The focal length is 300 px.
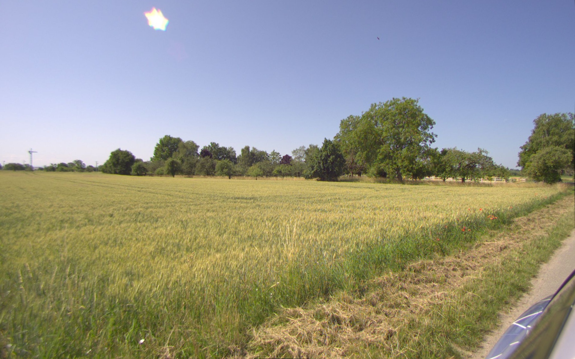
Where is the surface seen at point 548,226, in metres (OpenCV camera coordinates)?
(7.95, 1.46, 8.93)

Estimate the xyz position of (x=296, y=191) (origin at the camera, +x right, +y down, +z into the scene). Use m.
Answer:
(1.01, 1.18, 23.33)

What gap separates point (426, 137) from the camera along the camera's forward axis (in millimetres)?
53249

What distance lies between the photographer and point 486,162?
150 feet

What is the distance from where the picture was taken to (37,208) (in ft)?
37.1

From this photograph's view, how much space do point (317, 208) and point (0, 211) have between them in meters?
11.9

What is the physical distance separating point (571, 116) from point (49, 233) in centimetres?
8318

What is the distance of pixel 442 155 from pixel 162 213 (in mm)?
46634

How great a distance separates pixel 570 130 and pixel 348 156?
41.9 metres

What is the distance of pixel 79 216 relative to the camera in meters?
9.17

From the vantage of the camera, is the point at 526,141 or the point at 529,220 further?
the point at 526,141

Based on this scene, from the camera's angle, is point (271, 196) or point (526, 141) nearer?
point (271, 196)

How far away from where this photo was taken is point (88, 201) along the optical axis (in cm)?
1349

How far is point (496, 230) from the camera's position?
8694 millimetres

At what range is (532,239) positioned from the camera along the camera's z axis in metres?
6.85

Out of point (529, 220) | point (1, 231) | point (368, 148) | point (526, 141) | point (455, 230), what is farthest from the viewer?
point (526, 141)

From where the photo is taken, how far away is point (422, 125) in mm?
48581

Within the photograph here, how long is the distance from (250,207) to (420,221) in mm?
6981

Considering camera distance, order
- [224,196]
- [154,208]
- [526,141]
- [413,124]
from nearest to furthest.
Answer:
[154,208] < [224,196] < [413,124] < [526,141]

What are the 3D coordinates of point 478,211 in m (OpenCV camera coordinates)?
(5.53, 0.96, 8.44)

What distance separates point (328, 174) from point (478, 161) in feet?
75.5

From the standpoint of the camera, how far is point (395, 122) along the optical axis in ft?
192

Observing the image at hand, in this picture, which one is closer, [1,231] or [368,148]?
[1,231]
